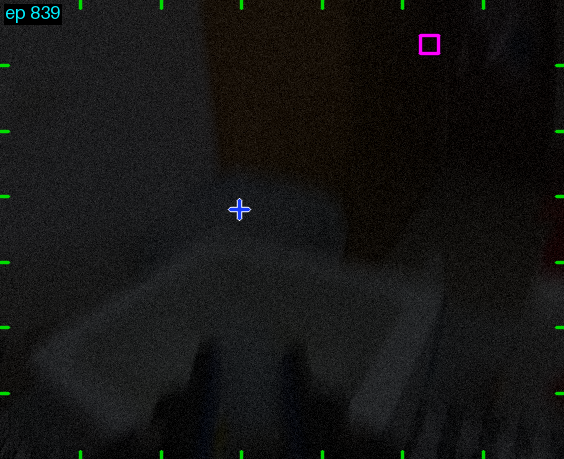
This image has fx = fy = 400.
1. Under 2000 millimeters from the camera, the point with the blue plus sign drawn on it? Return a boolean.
true
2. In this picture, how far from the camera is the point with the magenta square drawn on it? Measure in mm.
The camera is 2617 millimeters from the point with the magenta square drawn on it.
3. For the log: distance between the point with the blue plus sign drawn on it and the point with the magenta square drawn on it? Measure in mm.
It comes to 2189 millimeters.
